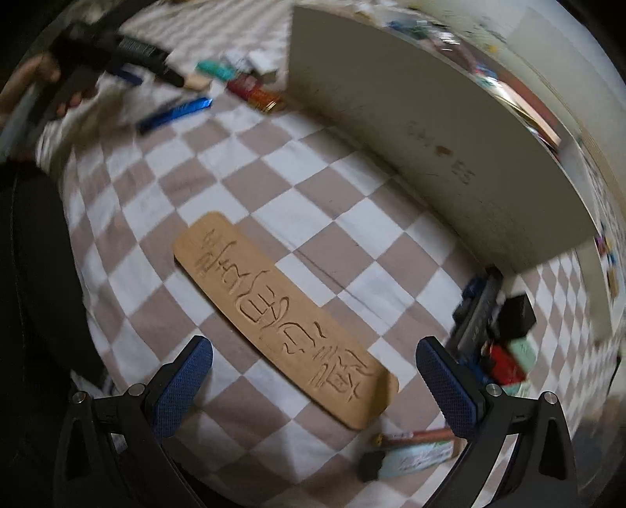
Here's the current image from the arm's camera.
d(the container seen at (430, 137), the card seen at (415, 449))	211 mm.
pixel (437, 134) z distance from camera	129 mm.
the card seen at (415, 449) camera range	113 mm.
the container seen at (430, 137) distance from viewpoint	135 mm.
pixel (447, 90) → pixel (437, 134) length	35 mm.
